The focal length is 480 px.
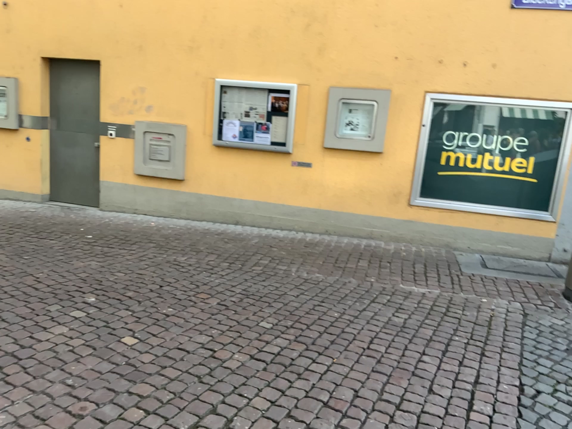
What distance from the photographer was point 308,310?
3.47 metres

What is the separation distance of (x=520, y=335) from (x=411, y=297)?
865mm

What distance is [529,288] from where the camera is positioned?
14.1ft

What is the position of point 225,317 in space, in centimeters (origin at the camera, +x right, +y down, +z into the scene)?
(-38, 70, 327)

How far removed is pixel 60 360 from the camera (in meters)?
2.56

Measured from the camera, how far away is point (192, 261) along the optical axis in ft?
14.8

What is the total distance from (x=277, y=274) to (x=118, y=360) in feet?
6.13

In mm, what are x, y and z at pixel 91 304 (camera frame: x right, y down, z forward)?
(-1326, 623, 3326)

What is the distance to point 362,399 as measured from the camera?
2354 mm

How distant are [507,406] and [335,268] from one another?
229 centimetres

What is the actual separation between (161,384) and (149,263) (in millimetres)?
2097

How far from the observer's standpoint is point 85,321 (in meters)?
3.04

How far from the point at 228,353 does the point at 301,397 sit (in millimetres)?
602

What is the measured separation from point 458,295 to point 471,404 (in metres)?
1.71

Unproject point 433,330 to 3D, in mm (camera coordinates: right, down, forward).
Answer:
(1035, 789, 3238)

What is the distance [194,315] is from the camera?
3.28 meters

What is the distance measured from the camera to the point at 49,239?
4.98 m

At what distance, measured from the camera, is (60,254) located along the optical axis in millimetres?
4422
